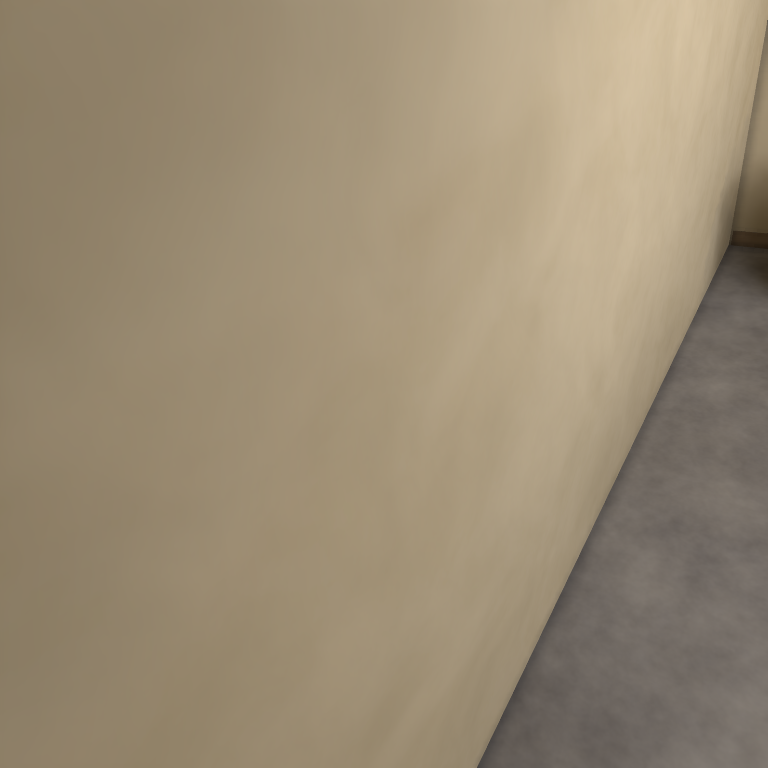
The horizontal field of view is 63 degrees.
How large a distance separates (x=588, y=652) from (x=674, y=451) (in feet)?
2.767

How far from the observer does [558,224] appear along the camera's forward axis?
1140 mm

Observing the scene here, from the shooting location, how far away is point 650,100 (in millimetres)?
1448

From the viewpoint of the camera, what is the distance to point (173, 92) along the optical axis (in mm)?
448

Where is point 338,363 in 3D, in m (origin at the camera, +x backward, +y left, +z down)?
(-0.684, 0.050, -0.023)

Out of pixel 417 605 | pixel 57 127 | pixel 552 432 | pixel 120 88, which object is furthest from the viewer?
pixel 552 432

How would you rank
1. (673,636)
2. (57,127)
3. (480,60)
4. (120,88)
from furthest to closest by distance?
1. (673,636)
2. (480,60)
3. (120,88)
4. (57,127)

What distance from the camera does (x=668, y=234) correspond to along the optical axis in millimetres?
1945

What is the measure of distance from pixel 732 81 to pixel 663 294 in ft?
2.865

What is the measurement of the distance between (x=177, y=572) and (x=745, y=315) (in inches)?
111.66

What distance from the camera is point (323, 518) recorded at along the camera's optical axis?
28.67 inches

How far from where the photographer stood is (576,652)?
1693 mm

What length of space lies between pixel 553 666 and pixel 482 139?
1.413m

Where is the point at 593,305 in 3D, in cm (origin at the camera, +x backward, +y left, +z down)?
(-144.3, -48.6, -18.2)

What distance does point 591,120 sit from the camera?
1159mm

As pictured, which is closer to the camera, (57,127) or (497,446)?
(57,127)

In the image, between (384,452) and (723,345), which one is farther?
(723,345)

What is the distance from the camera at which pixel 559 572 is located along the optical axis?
5.793ft

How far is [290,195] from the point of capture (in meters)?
0.567

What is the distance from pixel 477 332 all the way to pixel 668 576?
4.189ft

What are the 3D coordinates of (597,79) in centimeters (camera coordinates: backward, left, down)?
(-113.7, -39.0, -55.7)

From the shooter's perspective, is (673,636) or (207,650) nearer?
(207,650)

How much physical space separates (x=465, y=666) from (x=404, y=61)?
1115 mm
